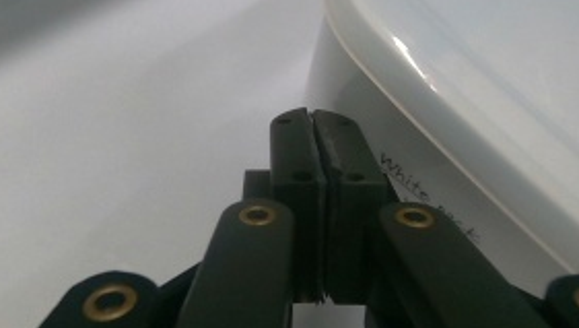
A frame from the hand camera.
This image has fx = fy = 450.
1. Which one's further back, the surface at <534, 178> or the surface at <176, 89>?
surface at <176, 89>
2. Can you tell how far the surface at <394, 225> is from the camera, in centimetres? Roughly is fine. Number only.
7
3. So how far away from us is the surface at <421, 34> in this picture, in centimetres? Roughly is fine. Number only.
8
4. From where the camera sits, does the surface at <182, 151> lie nearer than the surface at <363, 145>?
no
5. Estimate how far the surface at <363, 145> lies from the surface at <182, 151> in the physical scene. Give it in centimetres. Roughly is fine. Number only.
6
6. Let me check the distance from the surface at <427, 217> to the surface at <421, 34>. Give it in centimetres. Roughly is fine. Number only.
3
